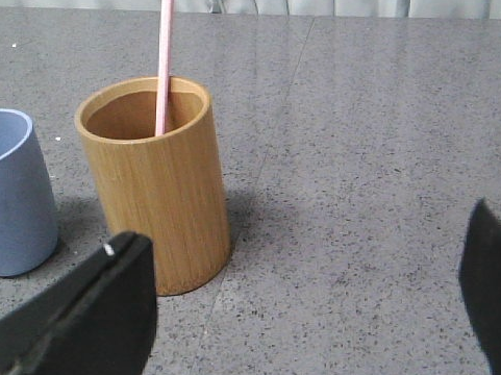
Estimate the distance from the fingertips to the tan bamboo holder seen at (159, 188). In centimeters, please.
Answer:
20.9 centimeters.
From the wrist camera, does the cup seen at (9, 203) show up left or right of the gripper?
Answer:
That's left.
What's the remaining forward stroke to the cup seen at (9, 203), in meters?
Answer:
Something like 0.200 meters.
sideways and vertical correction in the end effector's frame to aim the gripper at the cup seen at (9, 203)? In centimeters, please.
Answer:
It's 19.1 centimeters to the left and 9.7 centimeters down in the gripper's frame.
